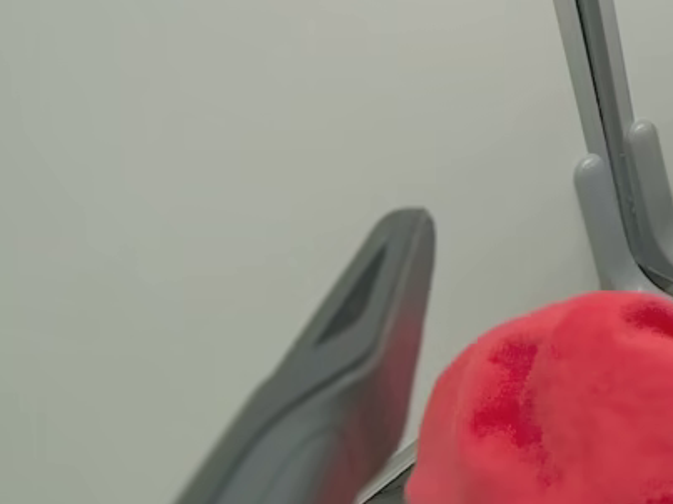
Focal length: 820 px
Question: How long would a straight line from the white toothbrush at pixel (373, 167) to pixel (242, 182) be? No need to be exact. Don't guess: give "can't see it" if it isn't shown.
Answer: can't see it

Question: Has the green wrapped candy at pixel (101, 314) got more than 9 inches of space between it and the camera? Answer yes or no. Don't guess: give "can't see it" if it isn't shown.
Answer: can't see it

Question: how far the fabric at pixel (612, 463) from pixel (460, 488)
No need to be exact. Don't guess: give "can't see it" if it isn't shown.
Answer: approximately 1 inch

